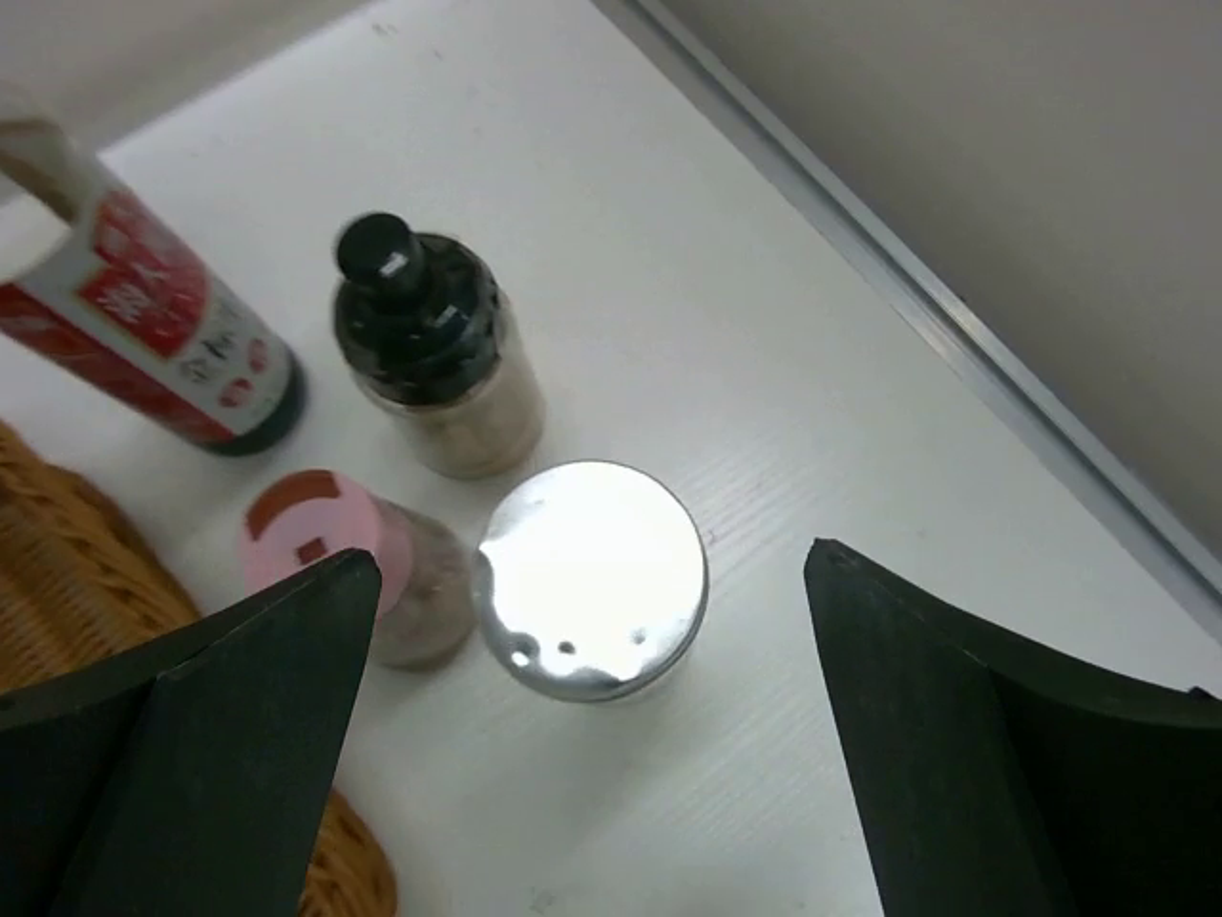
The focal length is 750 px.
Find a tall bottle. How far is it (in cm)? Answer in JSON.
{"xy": [121, 306], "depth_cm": 24.3}
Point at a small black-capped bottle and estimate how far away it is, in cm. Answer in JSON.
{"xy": [426, 329], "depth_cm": 24.4}
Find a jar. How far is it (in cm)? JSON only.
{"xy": [592, 568], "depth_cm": 18.1}
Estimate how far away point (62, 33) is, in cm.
39.9
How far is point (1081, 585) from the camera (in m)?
0.323
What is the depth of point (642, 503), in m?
0.187
